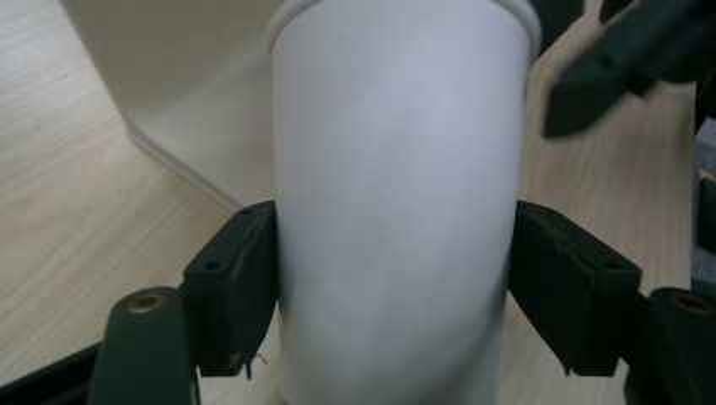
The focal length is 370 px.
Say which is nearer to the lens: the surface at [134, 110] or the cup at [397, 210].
The cup at [397, 210].
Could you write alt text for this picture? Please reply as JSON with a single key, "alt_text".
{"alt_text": "A white paper cup held between two black gripper fingers above a light wood-grain surface."}
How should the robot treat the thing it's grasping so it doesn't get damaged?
Squeeze it gently and keep it upright, since a thin-walled cup could crumple or spill anything inside.
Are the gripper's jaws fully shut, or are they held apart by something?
The jaws are partly open, held apart by the white object between them.
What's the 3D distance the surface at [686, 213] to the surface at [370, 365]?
202 millimeters.
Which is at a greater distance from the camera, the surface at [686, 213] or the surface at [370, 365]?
The surface at [686, 213].
